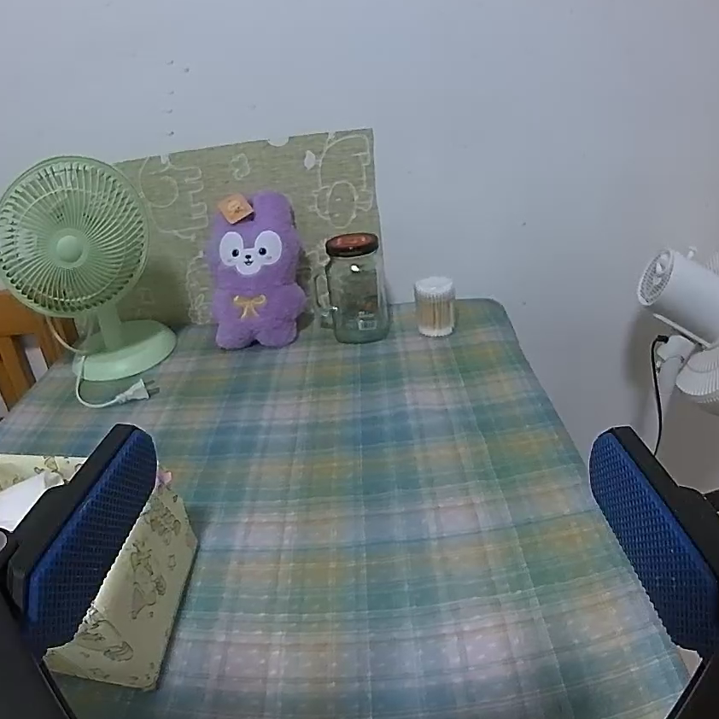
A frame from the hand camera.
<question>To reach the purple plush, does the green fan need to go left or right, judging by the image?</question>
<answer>right</answer>
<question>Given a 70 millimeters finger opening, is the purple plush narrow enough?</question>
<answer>No</answer>
